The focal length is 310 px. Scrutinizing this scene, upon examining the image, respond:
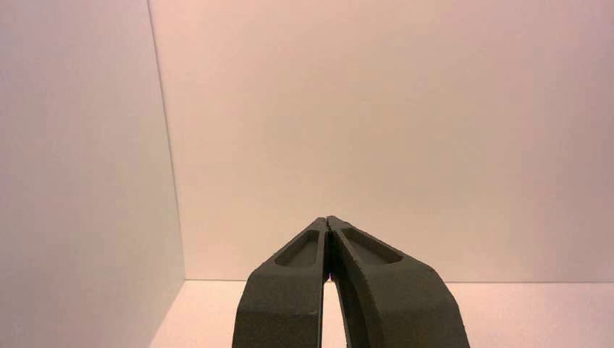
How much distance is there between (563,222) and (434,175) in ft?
0.966

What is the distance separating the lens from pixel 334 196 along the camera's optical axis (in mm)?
598

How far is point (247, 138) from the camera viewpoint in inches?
22.44

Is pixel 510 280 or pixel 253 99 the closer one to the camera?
pixel 253 99

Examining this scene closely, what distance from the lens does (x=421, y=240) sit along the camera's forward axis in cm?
63.1

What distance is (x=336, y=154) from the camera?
57.1 cm

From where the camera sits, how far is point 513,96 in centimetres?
53.8

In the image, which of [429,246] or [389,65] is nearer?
[389,65]

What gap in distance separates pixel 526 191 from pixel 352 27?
0.453 metres

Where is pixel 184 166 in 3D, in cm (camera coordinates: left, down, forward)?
(22.9, -1.5, 59.2)

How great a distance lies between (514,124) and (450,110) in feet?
0.403

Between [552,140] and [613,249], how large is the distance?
30.0 cm

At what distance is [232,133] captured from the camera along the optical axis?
22.36 inches

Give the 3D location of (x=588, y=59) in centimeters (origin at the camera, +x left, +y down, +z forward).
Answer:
(-47.2, -19.2, 51.9)

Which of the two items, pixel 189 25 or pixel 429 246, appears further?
pixel 429 246

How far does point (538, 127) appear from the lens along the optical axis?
558 millimetres

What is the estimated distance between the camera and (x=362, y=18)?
1.643 ft

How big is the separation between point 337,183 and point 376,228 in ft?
0.414

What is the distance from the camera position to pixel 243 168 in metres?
0.589

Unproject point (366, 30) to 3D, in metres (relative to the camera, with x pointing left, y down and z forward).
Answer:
(-0.099, -0.233, 0.506)

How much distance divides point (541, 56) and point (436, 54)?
177mm
